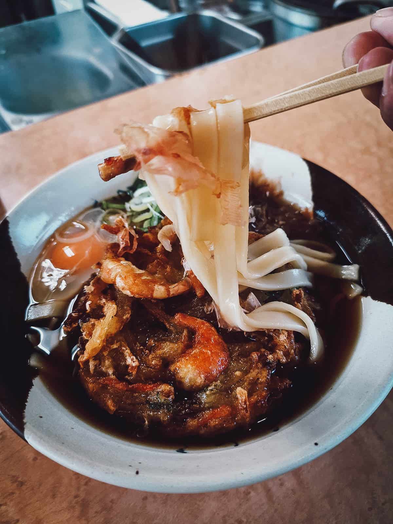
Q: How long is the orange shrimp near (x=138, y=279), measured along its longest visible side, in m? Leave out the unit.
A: 0.045
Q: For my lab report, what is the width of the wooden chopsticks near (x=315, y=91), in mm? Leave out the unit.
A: 8
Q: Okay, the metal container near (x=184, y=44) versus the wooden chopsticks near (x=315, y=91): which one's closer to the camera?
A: wooden chopsticks
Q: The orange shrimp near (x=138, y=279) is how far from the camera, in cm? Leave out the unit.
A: 26.7
